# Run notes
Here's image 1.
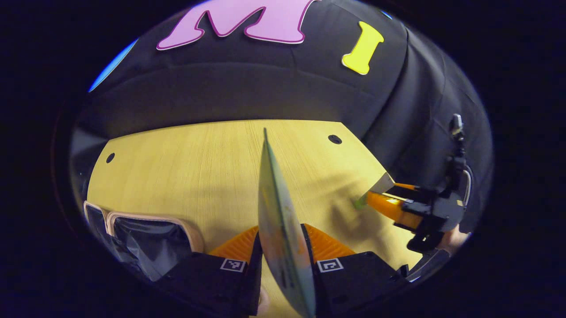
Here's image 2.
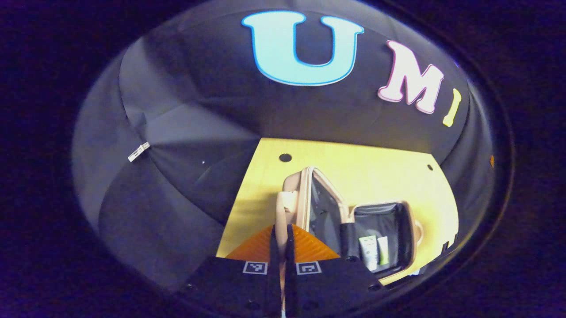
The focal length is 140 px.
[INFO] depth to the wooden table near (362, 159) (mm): 586
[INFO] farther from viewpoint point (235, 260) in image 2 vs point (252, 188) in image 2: point (252, 188) in image 2
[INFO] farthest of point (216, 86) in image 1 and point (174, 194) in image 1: point (216, 86) in image 1
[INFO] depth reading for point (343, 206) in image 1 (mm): 294
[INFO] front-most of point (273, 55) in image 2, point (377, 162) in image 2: point (273, 55) in image 2
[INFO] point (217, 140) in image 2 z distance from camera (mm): 572
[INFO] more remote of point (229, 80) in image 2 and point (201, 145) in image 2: point (201, 145) in image 2
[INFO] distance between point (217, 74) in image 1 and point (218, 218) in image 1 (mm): 379
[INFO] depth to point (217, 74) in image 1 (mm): 269
